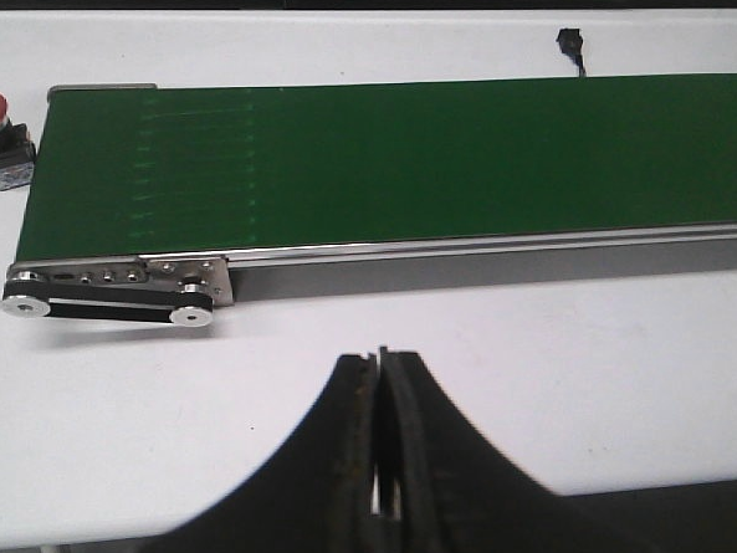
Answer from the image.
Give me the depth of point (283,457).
8.2 cm.
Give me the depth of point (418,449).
8.5 cm.
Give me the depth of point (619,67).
59.9 cm.
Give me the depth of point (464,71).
58.4 cm.
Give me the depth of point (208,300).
40.7 cm.
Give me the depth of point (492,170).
43.6 cm.
